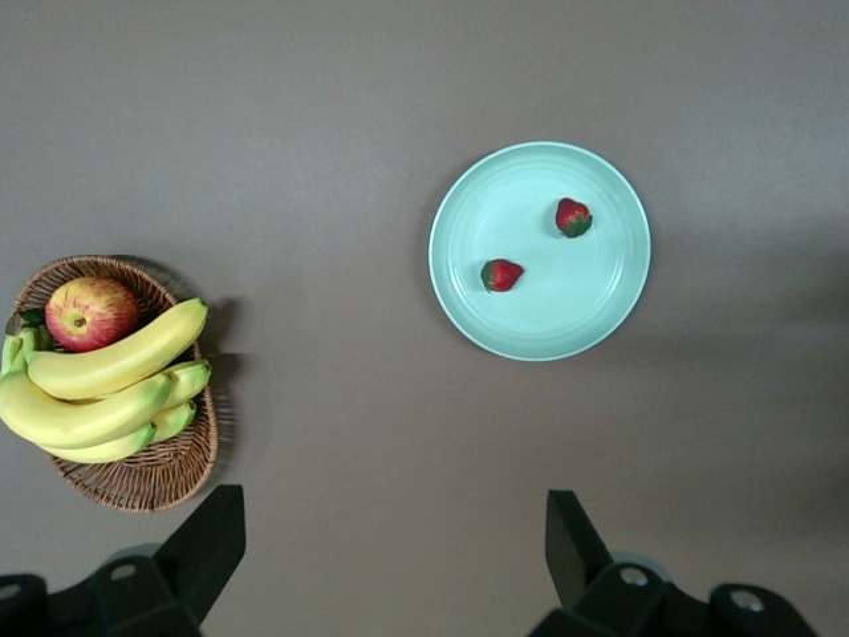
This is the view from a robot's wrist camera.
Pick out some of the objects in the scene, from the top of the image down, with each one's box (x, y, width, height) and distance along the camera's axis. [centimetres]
1. turquoise plate: [428, 142, 222, 219]; 48.8 cm
2. red strawberry: [555, 198, 37, 40]; 45.1 cm
3. brown wicker basket: [12, 255, 207, 257]; 56.4 cm
4. red strawberry: [480, 259, 44, 33]; 46.6 cm
5. red apple: [45, 276, 94, 76]; 46.7 cm
6. yellow banana: [27, 299, 181, 100]; 45.9 cm
7. yellow banana: [0, 334, 23, 44]; 48.7 cm
8. yellow banana: [0, 338, 172, 111]; 46.2 cm
9. yellow banana: [163, 358, 48, 51]; 48.7 cm
10. yellow banana: [151, 399, 45, 44]; 50.3 cm
11. yellow banana: [41, 423, 116, 41]; 48.1 cm

